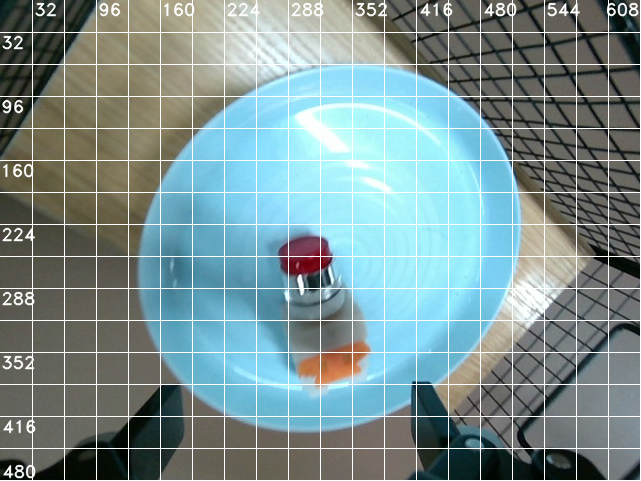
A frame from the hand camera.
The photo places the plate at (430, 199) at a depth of 19.9 centimetres.
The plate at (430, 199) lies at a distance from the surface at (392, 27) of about 8.2 centimetres.
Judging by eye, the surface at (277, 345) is 20.6 centimetres from the camera.
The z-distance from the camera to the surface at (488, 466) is 9.6 centimetres.
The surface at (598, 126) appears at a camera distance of 13.6 centimetres.
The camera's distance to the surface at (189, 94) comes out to 16.0 centimetres.
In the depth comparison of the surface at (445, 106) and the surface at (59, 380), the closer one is the surface at (445, 106).
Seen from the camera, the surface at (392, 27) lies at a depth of 16.6 centimetres.
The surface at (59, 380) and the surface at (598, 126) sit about 44.6 centimetres from each other.
